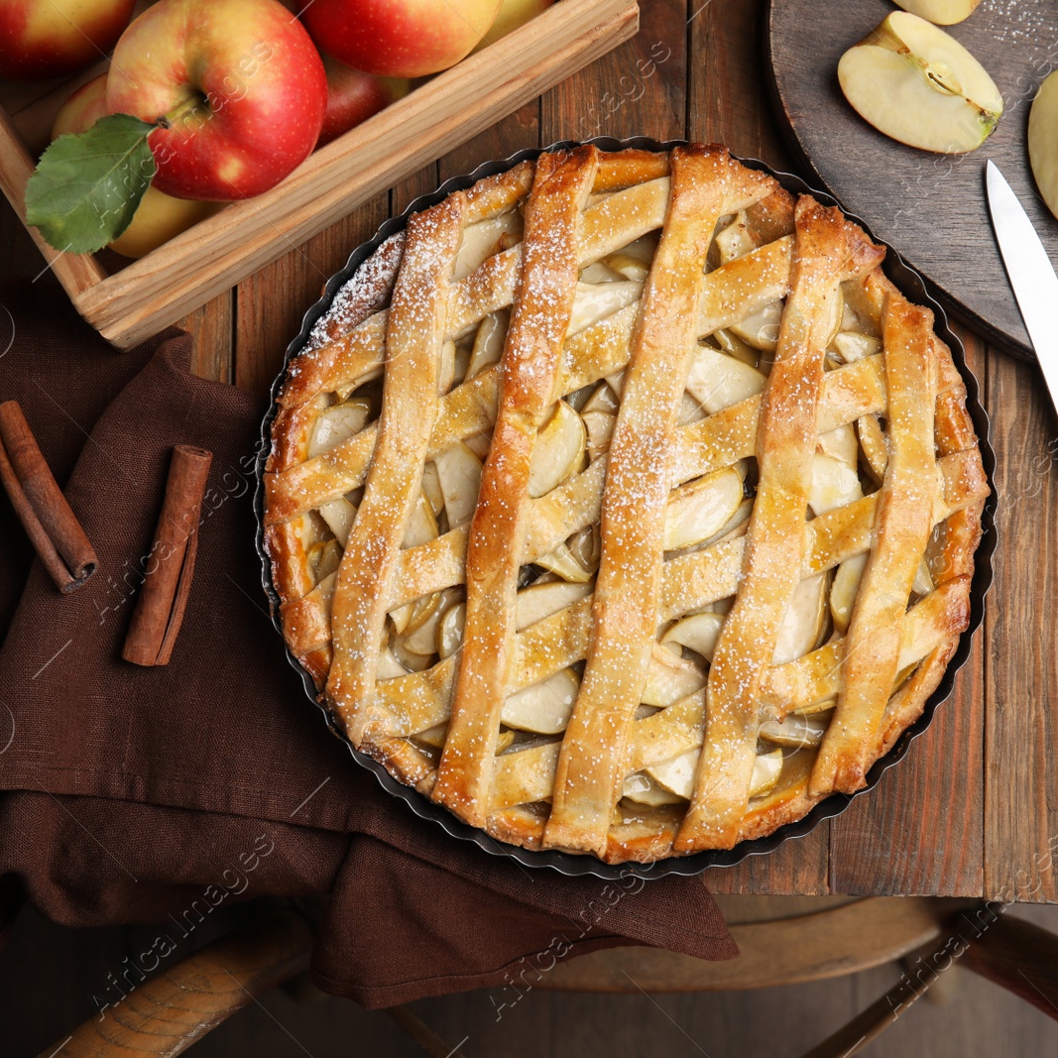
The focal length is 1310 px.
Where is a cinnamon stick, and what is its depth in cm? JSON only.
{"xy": [169, 560], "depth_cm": 48.2}
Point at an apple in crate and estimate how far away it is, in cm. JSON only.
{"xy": [153, 201], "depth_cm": 45.2}
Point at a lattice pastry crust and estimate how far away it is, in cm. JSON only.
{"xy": [628, 502], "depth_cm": 45.1}
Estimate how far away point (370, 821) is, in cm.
48.1
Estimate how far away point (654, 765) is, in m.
0.46
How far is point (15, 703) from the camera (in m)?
0.47
